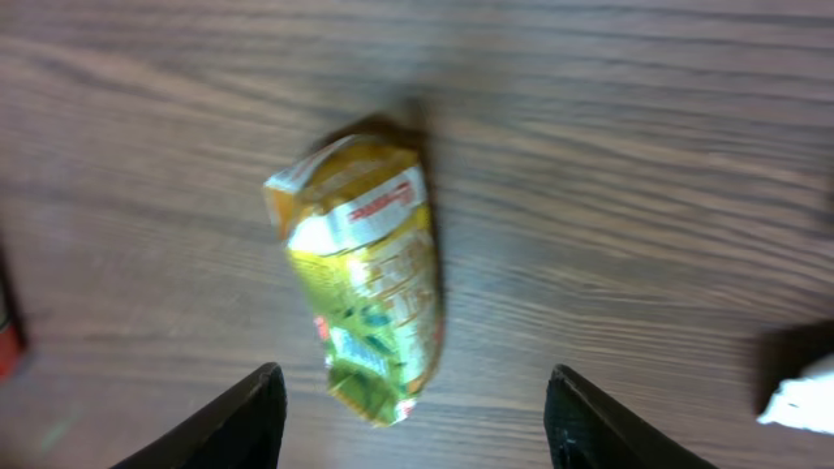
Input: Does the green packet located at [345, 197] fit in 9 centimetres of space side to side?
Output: Yes
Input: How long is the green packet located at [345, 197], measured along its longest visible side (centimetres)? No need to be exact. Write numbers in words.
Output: Twelve centimetres
